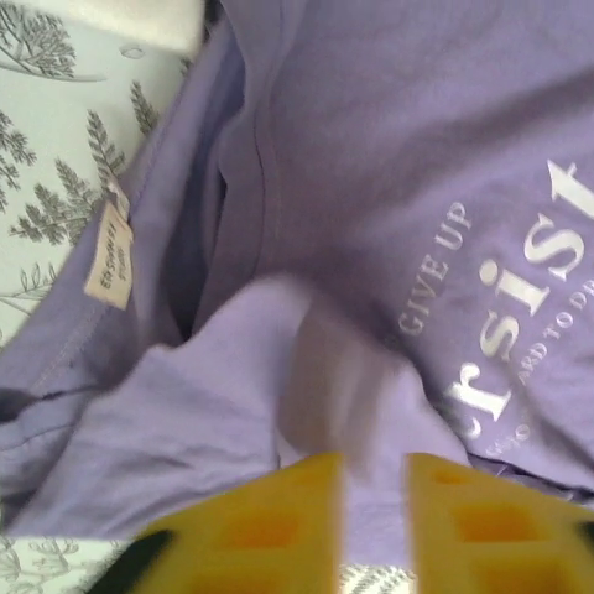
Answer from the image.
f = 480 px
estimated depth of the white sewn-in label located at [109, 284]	18.8 centimetres
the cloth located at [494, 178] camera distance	20.4 centimetres
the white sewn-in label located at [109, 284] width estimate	1.3 centimetres
